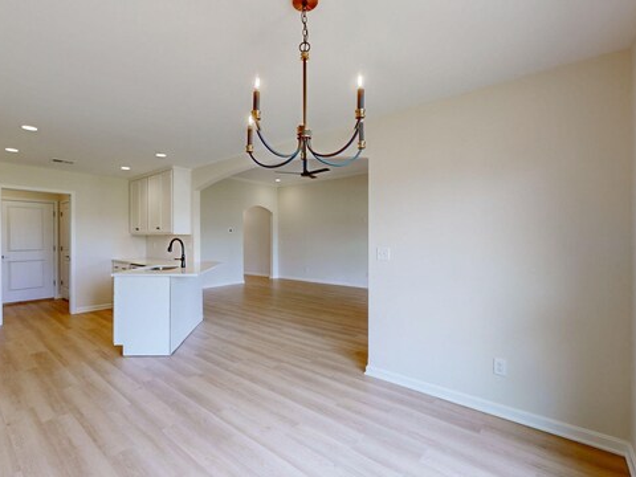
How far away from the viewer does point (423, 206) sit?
2.90 metres

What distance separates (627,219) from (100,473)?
337 centimetres

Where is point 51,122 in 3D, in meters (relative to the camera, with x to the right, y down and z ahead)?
(-2.61, -1.13, 2.94)

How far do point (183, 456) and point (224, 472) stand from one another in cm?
30

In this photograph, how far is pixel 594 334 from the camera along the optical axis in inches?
90.1

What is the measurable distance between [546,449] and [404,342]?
110 centimetres

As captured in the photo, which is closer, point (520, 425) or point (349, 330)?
point (520, 425)

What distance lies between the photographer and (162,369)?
10.1 ft

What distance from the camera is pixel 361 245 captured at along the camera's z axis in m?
7.98

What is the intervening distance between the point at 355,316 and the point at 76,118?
175 inches

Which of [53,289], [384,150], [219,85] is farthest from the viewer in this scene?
[53,289]

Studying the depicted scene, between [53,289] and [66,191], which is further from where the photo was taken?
[53,289]

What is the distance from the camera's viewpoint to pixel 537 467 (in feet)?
6.72

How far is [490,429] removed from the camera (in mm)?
2396

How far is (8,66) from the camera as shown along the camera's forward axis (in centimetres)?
196

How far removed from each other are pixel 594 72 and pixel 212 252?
7.35 metres

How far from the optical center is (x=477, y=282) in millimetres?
2666

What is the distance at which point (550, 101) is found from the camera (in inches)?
94.5

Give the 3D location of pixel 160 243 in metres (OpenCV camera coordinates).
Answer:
(-2.94, 0.09, 5.85)

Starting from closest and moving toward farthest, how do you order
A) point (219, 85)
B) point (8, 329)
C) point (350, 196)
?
point (219, 85), point (8, 329), point (350, 196)

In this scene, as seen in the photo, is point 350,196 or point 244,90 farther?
point 350,196

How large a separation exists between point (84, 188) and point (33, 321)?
2253 mm

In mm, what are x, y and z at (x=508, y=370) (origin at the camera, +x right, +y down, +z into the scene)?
(1339, 946, 2550)
